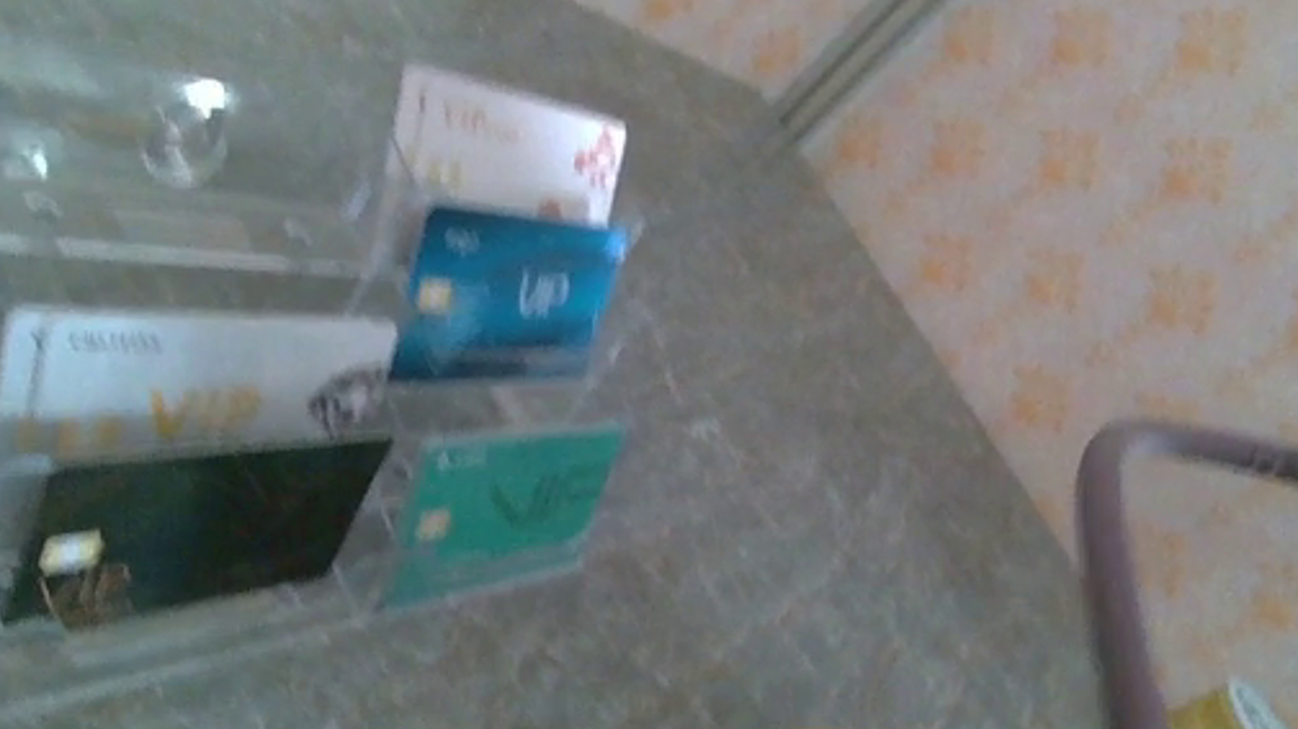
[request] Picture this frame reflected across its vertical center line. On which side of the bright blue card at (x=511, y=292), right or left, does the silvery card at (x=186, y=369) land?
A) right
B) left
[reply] A) right
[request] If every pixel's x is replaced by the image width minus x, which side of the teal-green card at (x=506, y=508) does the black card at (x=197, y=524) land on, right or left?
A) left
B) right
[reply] B) right
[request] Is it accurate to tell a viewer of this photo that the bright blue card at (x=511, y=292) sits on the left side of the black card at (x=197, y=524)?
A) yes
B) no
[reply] B) no
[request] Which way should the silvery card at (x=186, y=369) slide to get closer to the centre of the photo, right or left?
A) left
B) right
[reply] B) right
